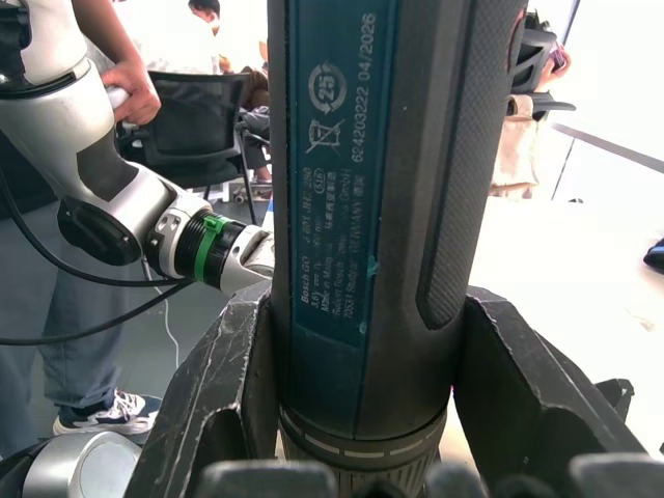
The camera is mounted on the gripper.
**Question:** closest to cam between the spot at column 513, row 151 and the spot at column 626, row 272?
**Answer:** Closer: the spot at column 626, row 272

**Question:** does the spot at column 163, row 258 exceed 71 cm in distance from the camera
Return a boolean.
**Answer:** False

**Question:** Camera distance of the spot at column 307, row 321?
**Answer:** Maybe 7 cm.

